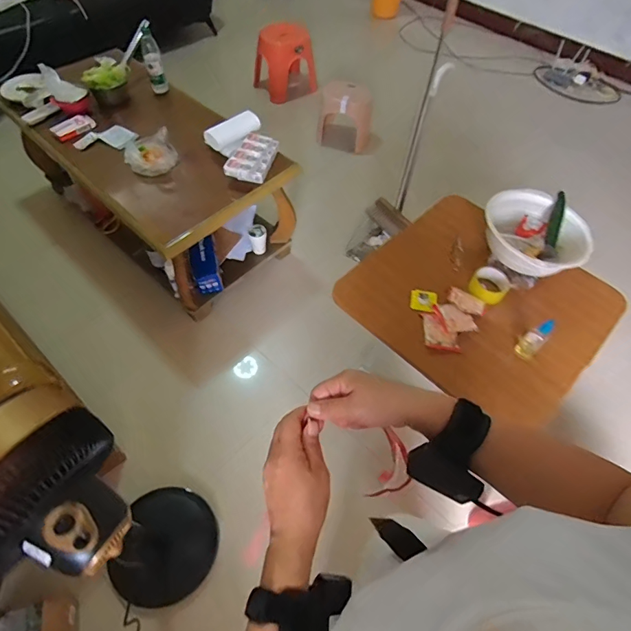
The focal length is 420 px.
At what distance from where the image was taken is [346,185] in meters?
2.259

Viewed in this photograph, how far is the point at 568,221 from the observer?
1.094 m

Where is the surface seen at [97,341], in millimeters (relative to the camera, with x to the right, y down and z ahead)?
(-804, 98, 1547)

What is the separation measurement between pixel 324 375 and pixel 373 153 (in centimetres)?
116.0

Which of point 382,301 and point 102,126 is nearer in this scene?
point 382,301

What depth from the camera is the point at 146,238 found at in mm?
1246

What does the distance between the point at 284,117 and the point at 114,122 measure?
88.0 cm

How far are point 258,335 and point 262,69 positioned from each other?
60.35 inches

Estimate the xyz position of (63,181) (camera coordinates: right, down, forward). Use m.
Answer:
(-1.092, -0.580, 1.815)

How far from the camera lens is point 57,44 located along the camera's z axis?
6.657ft

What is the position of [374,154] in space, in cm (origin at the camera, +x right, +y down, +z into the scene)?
(30.1, -81.7, 212.0)

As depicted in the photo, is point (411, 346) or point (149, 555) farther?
point (149, 555)

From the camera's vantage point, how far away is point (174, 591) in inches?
43.77

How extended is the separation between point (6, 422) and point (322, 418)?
455mm

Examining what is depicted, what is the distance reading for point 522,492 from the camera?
0.403 meters

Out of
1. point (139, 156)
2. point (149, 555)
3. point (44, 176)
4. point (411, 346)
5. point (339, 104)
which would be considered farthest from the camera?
point (339, 104)

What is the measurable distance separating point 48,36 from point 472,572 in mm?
2682

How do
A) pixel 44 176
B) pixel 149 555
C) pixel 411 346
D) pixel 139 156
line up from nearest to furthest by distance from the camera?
pixel 411 346 < pixel 149 555 < pixel 139 156 < pixel 44 176

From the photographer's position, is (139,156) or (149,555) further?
(139,156)

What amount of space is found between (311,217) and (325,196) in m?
0.657

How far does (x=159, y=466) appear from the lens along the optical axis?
1.334 meters

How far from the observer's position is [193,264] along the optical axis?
150.0 centimetres

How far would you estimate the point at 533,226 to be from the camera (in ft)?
3.796
